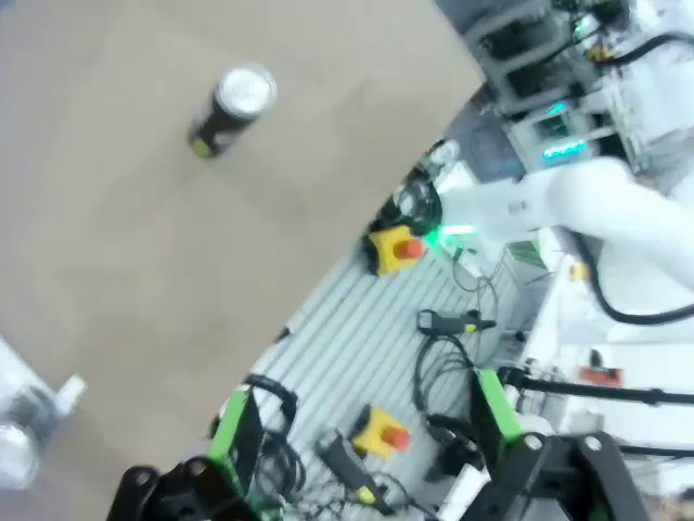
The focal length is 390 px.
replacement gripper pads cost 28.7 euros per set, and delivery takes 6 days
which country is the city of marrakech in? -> morocco
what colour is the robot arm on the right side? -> white
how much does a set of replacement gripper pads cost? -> 28.7 euros
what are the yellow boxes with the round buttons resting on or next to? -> the grooved metal surface
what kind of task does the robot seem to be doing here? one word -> grasping
Is the gap between the camera and the can located at 230,109 smaller than 13 cm? Return a boolean. -> false
